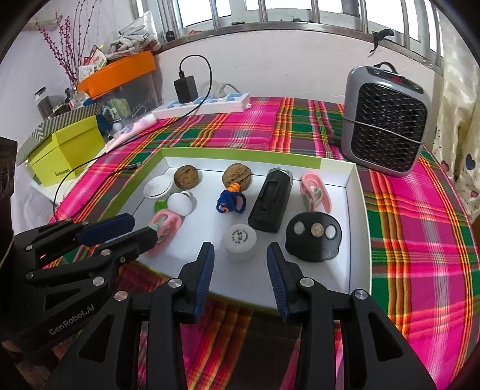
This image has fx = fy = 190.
1. Is the black disc the wrong answer to 'which is more to the left in this image, the black disc or the grey fan heater?'
No.
2. If the pink clip and the white cap @ (x=240, y=240) were packed in a box in reverse order from how the photo shows them, which side would the white cap @ (x=240, y=240) be on, right or left?
Left.
3. If this photo were printed on thin paper, held up to a light and viewed from the back, on which side would the black disc be: right or left?
Left.
4. Is it accurate to tell a viewer of this photo that the grey fan heater sits on the left side of the pink clip?
No.
